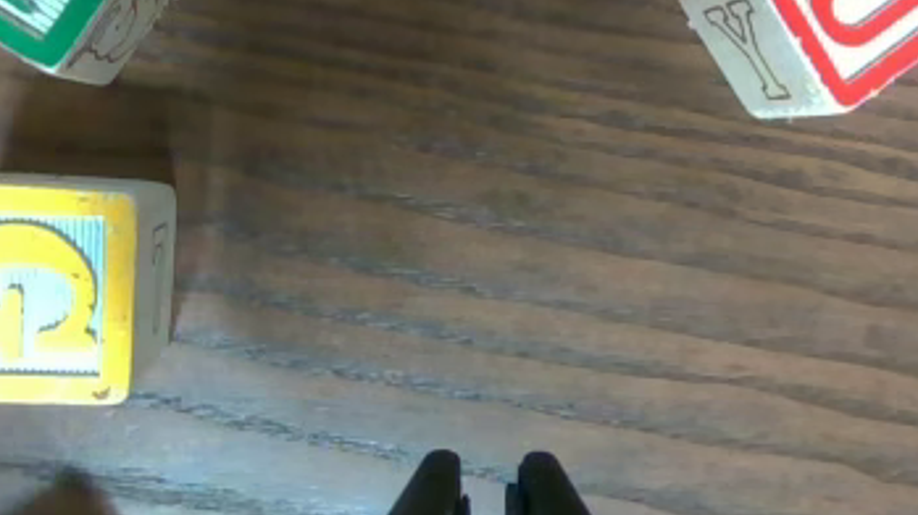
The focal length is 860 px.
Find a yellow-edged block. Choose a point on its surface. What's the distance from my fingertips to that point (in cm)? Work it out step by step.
Where the fingertips would meet: pixel (473, 502), depth ≈ 9.5 cm
Yellow-edged block: pixel (35, 250), depth ≈ 11.6 cm
Forward = object depth − fingertip depth = 11.6 − 9.5 = 2.1 cm
Right of the fingertips ≈ -6.0 cm
Down from the fingertips ≈ -2.7 cm
Straight-line distance = √(forward² + right² + down²) = √(2.1² + (-6.0)² + (-2.7)²) = 6.9 cm
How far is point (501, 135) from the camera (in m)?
0.16
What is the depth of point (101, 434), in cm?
14.9
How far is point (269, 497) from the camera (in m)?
0.15
